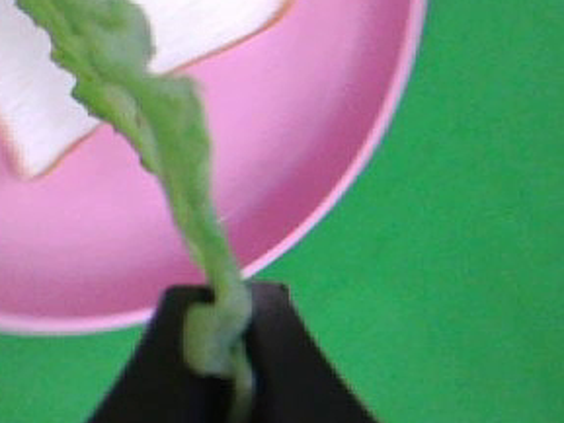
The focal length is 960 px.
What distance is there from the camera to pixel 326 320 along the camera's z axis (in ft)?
1.108

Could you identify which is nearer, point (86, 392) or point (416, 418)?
point (86, 392)

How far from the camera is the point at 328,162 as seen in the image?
0.979ft

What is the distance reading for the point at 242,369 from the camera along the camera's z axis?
0.100 metres

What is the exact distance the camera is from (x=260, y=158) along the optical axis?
305 mm

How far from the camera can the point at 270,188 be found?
0.993ft

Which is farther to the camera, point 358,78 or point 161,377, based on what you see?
point 358,78

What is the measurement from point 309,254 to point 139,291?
2.73 inches

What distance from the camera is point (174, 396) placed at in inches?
3.60

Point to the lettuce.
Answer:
[108, 49]

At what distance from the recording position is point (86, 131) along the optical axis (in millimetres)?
267

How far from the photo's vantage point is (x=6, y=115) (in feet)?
0.838

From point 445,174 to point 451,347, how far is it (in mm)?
63

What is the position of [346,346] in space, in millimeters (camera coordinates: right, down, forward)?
(22, 46, 342)

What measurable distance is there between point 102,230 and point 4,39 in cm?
6.8

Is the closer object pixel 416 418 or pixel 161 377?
pixel 161 377

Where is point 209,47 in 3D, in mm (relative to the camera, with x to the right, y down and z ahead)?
(-21, -48, 277)

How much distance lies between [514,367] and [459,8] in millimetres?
134
